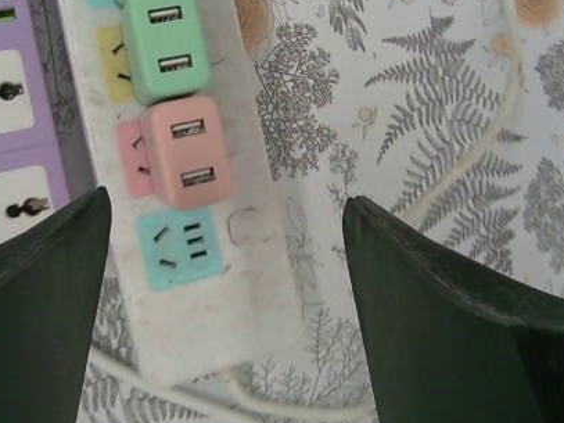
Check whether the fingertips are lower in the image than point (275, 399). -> No.
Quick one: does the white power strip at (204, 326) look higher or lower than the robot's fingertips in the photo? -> The white power strip at (204, 326) is lower in the photo.
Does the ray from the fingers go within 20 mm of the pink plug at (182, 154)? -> no
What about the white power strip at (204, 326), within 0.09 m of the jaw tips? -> no
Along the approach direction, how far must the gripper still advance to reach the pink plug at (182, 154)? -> Looks like 0.041 m.
